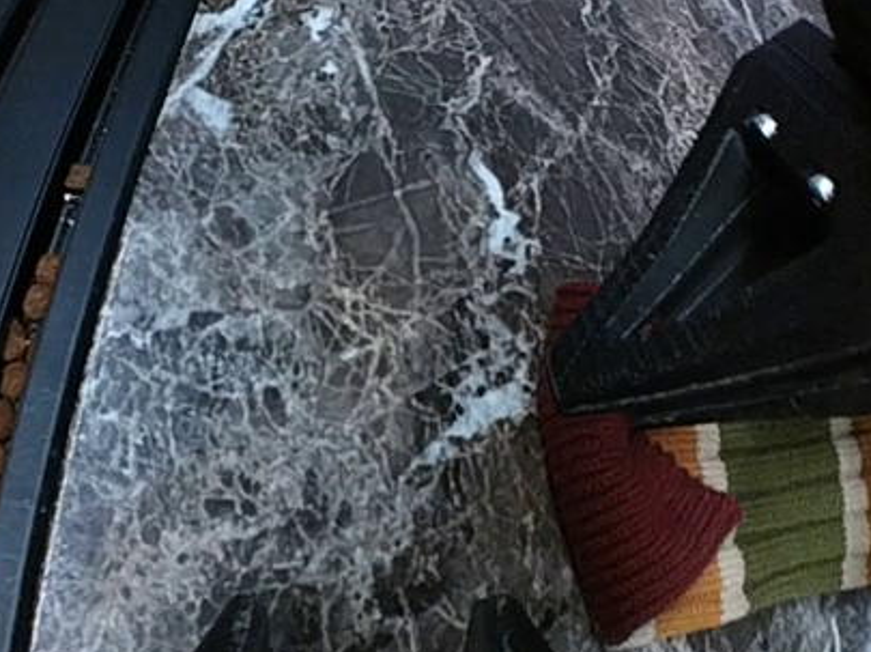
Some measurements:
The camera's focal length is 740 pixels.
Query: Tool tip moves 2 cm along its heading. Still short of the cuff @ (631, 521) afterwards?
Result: Yes
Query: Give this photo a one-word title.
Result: Knitwear
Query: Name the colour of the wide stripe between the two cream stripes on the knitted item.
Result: Olive green
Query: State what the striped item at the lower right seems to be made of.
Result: It seems to be made of ribbed knitted yarn.
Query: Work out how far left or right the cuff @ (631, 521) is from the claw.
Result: Right 4.8 cm
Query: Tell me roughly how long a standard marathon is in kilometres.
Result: A standard marathon is about 42.2 kilometres long.
